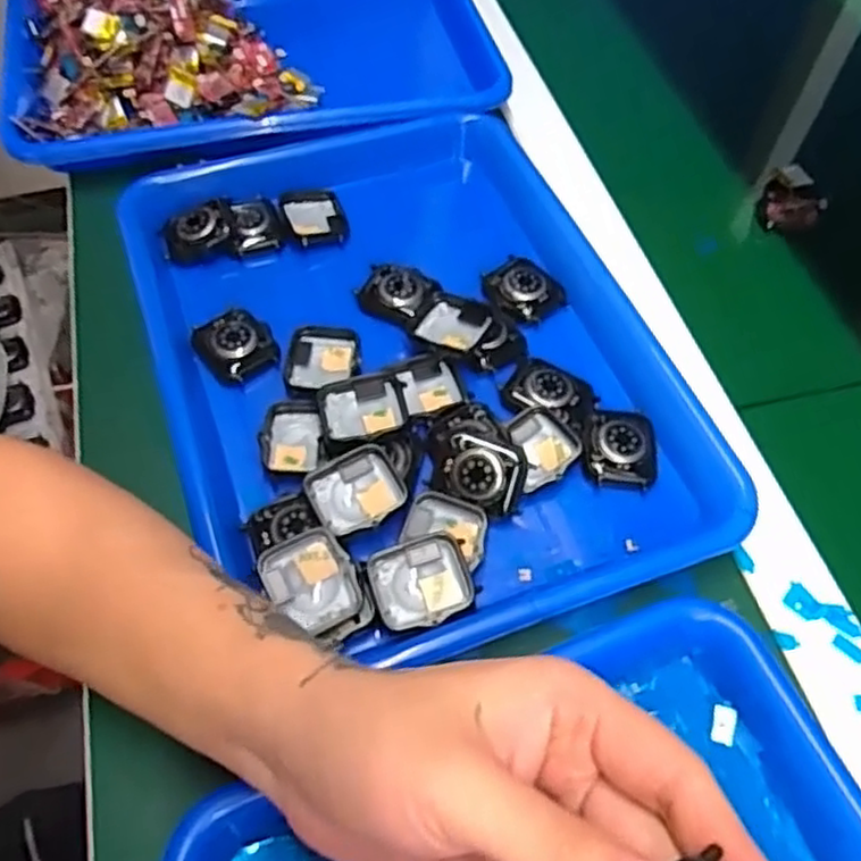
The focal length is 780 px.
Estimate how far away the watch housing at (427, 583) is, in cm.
34.6
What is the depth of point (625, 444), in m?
0.397
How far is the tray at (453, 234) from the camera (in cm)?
42.2
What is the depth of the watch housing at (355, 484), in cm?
36.7
